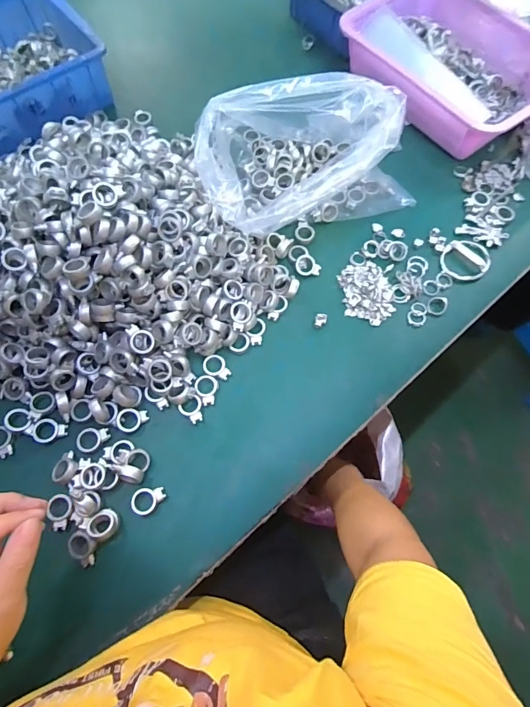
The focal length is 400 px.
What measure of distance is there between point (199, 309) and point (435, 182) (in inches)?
15.73

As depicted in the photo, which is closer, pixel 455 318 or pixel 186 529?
pixel 186 529

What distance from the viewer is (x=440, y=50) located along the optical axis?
61.5 centimetres

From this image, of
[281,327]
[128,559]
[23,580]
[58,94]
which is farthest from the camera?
[58,94]

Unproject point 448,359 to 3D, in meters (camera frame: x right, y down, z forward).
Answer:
(0.512, 0.017, 1.105)

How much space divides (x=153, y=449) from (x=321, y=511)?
11.80 inches

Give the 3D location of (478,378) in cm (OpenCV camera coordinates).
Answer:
(63.0, 7.4, 116.8)

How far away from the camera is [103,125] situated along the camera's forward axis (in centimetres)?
59.8

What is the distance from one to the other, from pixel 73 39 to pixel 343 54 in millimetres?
456

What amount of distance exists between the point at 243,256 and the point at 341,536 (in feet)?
1.124

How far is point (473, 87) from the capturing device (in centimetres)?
61.1

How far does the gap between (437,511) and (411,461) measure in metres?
0.136

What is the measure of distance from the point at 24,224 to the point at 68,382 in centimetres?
18.5

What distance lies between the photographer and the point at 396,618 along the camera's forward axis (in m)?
0.263

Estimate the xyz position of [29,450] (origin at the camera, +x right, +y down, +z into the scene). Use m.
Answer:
(-0.263, 0.108, 0.440)

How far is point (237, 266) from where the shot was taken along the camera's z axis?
1.577 feet

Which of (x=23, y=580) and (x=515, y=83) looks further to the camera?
(x=515, y=83)

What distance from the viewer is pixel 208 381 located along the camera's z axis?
1.523 ft

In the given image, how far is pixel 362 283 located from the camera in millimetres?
509

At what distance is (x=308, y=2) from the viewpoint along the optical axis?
2.177 feet

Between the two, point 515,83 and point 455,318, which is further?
point 515,83

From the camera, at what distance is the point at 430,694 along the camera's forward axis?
20.2 cm

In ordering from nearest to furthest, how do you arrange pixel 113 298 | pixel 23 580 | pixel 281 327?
pixel 23 580
pixel 113 298
pixel 281 327
